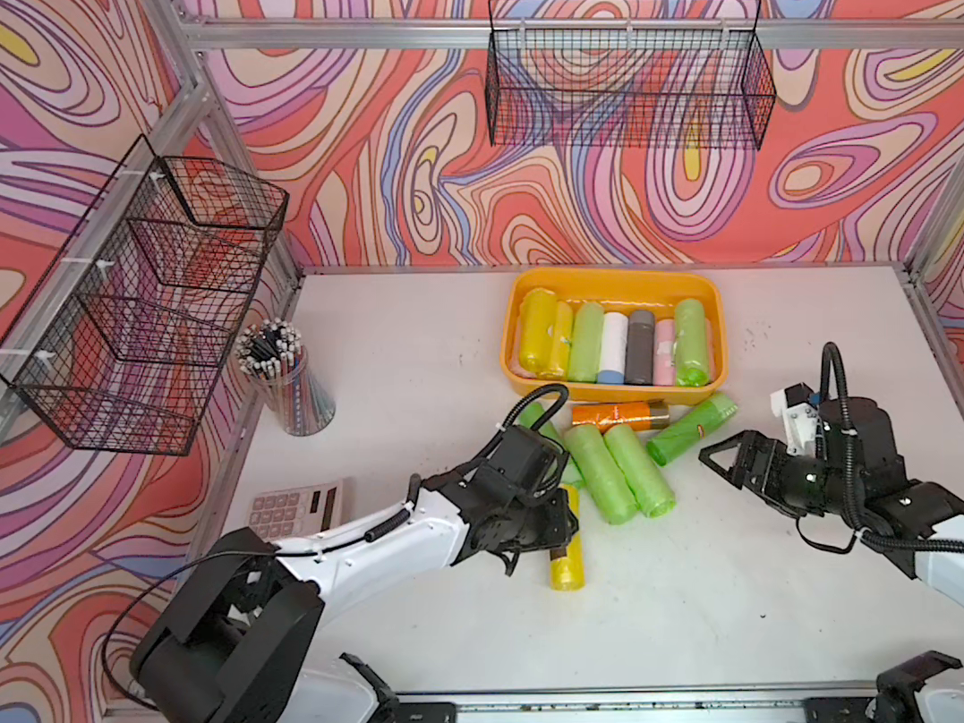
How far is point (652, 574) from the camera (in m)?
0.867
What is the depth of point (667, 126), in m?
1.049
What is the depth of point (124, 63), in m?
0.812
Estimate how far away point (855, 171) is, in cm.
111.4
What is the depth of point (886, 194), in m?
1.149
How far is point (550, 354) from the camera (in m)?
1.026
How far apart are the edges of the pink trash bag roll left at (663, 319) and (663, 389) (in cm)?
12.2
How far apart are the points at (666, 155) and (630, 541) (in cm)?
61.7
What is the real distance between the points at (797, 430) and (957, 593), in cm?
24.9
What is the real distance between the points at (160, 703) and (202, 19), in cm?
83.7
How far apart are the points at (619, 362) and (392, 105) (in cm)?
53.2
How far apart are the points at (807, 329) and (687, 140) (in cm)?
38.7
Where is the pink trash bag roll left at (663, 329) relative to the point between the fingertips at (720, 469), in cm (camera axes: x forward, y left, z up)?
24.4, 3.9, 17.7
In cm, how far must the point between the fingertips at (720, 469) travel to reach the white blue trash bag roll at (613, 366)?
26.4
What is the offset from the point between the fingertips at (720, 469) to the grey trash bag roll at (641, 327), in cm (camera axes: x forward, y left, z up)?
26.1, 7.4, 18.0
